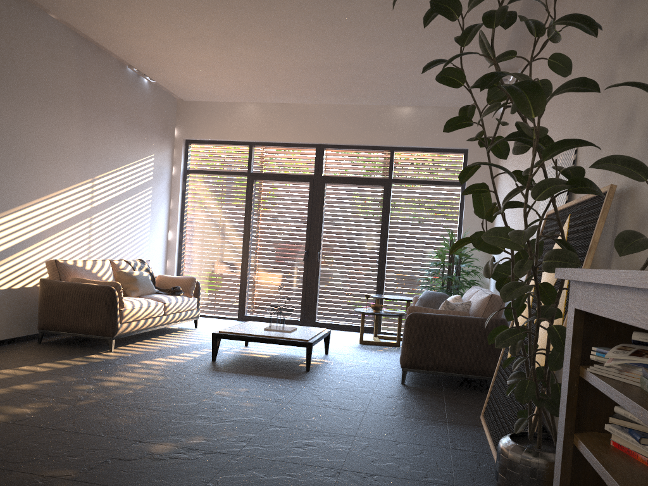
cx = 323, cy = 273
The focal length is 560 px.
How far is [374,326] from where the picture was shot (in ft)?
26.9

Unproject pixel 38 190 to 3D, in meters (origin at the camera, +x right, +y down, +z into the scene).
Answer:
(-3.12, -0.91, 6.11)

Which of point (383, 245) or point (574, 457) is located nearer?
point (574, 457)

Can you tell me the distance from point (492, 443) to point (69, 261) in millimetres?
4845

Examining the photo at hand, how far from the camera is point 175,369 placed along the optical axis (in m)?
5.23

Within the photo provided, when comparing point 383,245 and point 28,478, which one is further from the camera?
point 383,245

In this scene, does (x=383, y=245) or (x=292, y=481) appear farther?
(x=383, y=245)

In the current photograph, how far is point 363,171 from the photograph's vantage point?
882 centimetres

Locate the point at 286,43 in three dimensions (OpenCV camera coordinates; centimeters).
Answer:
(-40, -250, 609)

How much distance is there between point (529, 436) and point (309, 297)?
6.53 m

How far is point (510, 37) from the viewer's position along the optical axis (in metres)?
5.81

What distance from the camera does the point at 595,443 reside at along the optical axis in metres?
1.80

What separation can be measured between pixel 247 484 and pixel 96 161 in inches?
220

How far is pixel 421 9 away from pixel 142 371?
411 centimetres

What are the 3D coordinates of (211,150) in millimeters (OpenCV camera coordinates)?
(-1868, -2043, 9267)

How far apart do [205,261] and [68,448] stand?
252 inches

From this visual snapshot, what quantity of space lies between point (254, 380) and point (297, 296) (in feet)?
13.4

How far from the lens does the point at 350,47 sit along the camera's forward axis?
605 cm

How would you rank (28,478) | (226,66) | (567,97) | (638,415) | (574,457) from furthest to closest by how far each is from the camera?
(226,66) → (567,97) → (28,478) → (574,457) → (638,415)

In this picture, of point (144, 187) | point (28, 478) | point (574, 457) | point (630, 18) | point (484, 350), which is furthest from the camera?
point (144, 187)

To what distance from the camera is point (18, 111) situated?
573 cm

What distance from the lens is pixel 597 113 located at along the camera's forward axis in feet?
10.8

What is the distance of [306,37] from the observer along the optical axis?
5.87 m
